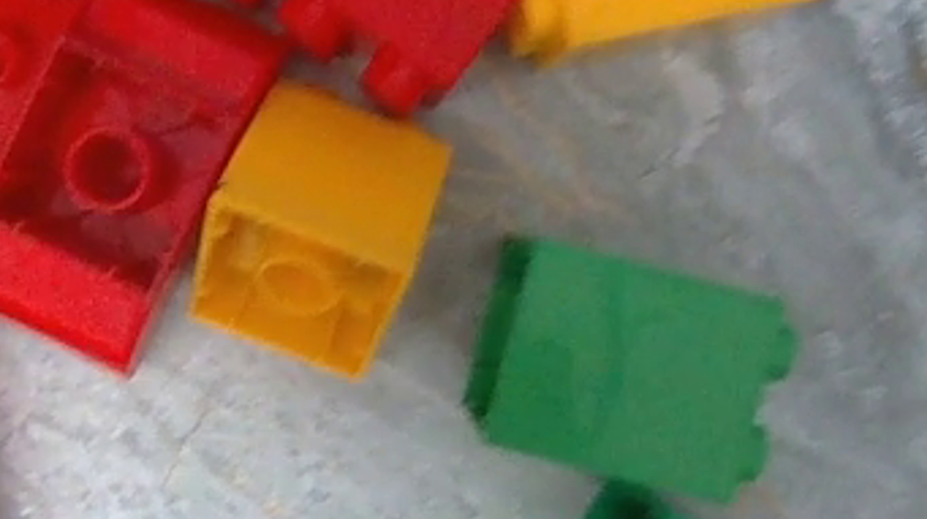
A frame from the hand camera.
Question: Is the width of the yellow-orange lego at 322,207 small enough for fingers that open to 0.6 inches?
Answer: no

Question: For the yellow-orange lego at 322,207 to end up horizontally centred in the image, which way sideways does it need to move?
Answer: right

